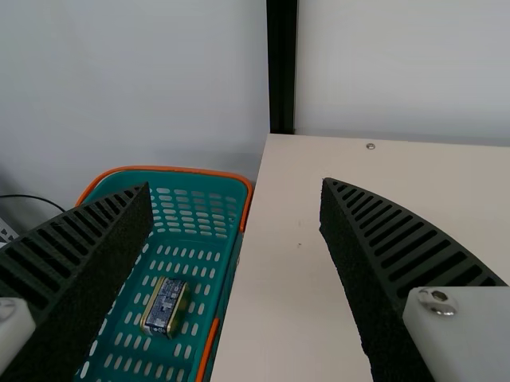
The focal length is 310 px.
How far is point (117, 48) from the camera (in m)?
0.55
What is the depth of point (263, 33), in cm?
49.0
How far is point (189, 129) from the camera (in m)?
0.64
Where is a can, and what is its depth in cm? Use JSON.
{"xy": [166, 305], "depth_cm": 52.3}
